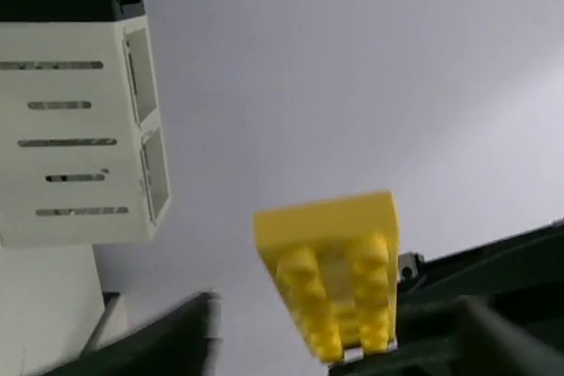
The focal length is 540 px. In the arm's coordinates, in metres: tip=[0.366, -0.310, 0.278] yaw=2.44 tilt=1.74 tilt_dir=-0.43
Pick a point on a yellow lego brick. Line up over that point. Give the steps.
Yellow lego brick: pixel (335, 268)
Where the gripper would land: (332, 301)
Gap right in the picture ≈ 0.014 m
Gap up in the picture ≈ -0.023 m, ignoring height (the point only appears above the landing spot because of the viewpoint)
Picture right, in the arm's axes = (cos(yaw), sin(yaw)) = (cos(2.44), sin(2.44)) = (-0.764, 0.645)
Picture up, in the arm's axes = (-sin(yaw), cos(yaw)) = (-0.645, -0.764)
Move = gap right × picture right + gap up × picture up = 0.014 × (-0.764, 0.645) + (-0.023) × (-0.645, -0.764) = (0.004, 0.027) m
Target = tip + move = (0.366, -0.310) + (0.004, 0.027) = (0.370, -0.283) m
Distance to move = √(0.004² + 0.027²) = 0.027 m
Lined up to begin with (within 0.02 m)? 0.027 ≥ 0.02, so no
